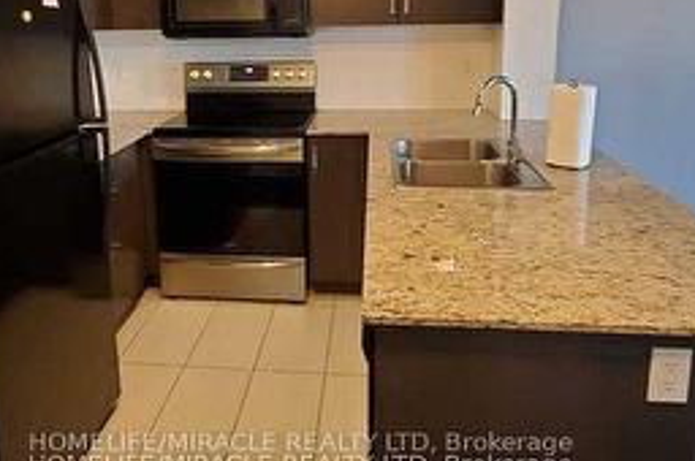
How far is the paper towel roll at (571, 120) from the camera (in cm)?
216.6
